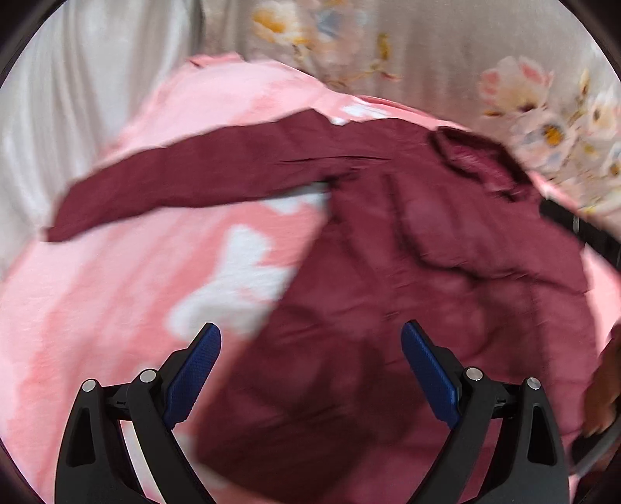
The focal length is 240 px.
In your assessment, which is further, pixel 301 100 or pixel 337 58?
pixel 337 58

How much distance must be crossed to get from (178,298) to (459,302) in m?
0.23

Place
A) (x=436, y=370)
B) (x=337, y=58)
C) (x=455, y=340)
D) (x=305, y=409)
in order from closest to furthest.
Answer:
(x=436, y=370), (x=305, y=409), (x=455, y=340), (x=337, y=58)

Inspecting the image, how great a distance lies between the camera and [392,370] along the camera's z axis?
5.31 inches

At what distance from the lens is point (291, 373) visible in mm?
126

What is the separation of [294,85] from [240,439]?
52.3cm

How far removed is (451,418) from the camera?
0.06 metres

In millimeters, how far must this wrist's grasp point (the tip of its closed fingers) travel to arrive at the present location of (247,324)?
53

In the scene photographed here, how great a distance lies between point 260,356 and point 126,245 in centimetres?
17.5

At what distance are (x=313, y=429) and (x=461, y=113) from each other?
2.098 ft

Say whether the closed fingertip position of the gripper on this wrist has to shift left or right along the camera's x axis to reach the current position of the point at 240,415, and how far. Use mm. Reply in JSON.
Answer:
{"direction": "left", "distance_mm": 38}

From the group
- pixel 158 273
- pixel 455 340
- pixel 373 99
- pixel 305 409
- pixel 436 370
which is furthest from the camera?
pixel 373 99

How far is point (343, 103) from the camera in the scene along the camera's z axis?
41.9 cm

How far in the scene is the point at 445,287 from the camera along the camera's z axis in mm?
181

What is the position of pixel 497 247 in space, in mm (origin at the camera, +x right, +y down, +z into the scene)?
(220, -15, 222)

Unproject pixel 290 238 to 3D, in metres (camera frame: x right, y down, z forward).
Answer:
(-0.018, -0.019, 0.212)

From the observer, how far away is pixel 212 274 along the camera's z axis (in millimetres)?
178

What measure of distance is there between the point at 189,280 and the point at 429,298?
0.19 metres

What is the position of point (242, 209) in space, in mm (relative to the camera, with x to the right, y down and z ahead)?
(-67, -50, 226)

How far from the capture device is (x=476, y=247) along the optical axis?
216 mm

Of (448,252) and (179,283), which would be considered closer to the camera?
(179,283)

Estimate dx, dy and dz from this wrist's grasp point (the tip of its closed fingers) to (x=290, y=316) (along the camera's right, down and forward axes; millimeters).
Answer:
(-13, 1, 17)

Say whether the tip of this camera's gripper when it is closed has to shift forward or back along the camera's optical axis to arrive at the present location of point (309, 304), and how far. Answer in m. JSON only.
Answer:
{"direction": "forward", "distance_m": 0.024}

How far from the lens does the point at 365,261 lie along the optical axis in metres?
0.18

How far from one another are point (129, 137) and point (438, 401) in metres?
0.52

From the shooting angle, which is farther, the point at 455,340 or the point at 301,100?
the point at 301,100

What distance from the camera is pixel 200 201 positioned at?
8.82 inches
